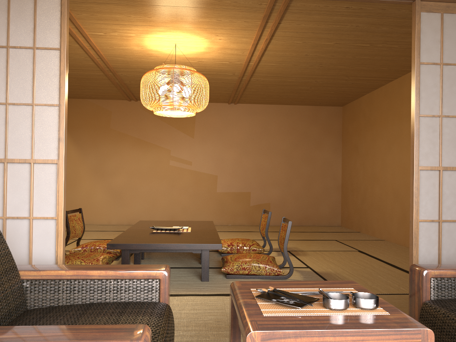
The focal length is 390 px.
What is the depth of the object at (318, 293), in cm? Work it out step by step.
Endpoints: (298, 293), (350, 293)
Real size ≈ 18.8 cm
Size in pixels = 350 - 298 = 52 px
Depth = focal length × real size / size in pixels = 390 × 18.8 / 52 = 141.0 cm
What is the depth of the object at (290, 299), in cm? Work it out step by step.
Endpoints: (260, 294), (312, 305)
Real size ≈ 18.1 cm
Size in pixels = √((312 - 260)² + (305 - 294)²) = 53 px
Depth = focal length × real size / size in pixels = 390 × 18.1 / 53 = 133.2 cm
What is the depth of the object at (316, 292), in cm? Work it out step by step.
Endpoints: (291, 292), (343, 292)
Real size ≈ 19.2 cm
Size in pixels = 343 - 291 = 52 px
Depth = focal length × real size / size in pixels = 390 × 19.2 / 52 = 144.0 cm
